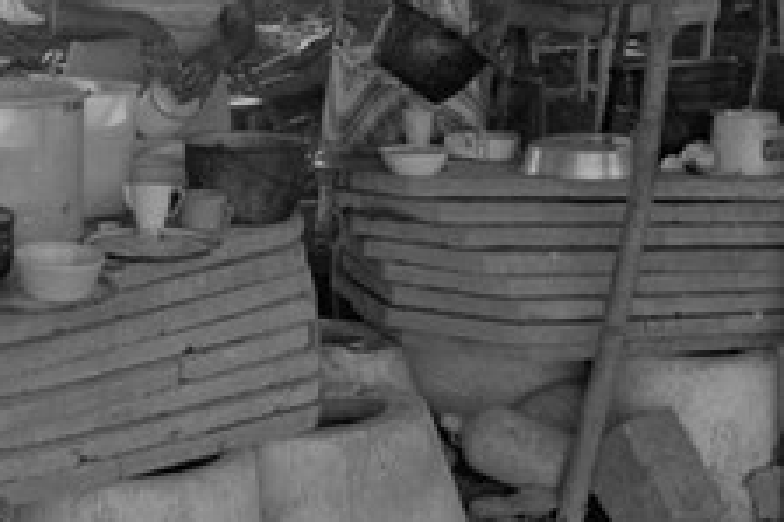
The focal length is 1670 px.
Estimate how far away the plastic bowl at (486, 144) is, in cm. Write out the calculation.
Endpoints: (444, 146), (520, 146)
True span ≈ 19.4 cm
Span in pixels = 520 - 444 = 76 px
Distance from the camera = focal length * true span / span in pixels = 1670 * 19.4 / 76 = 426.3 cm
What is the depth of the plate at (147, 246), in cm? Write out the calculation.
Endpoints: (87, 239), (221, 242)
True span ≈ 25.9 cm
Span in pixels = sqrt((221 - 87)^2 + (242 - 239)^2) = 134 px
Distance from the camera = focal length * true span / span in pixels = 1670 * 25.9 / 134 = 322.8 cm
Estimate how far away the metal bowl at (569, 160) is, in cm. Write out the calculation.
Endpoints: (523, 156), (630, 156)
True span ≈ 26.1 cm
Span in pixels = 630 - 523 = 107 px
Distance from the camera = focal length * true span / span in pixels = 1670 * 26.1 / 107 = 407.4 cm
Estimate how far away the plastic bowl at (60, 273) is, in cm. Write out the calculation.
Endpoints: (14, 273), (103, 273)
True span ≈ 15.5 cm
Span in pixels = 103 - 14 = 89 px
Distance from the camera = focal length * true span / span in pixels = 1670 * 15.5 / 89 = 290.8 cm
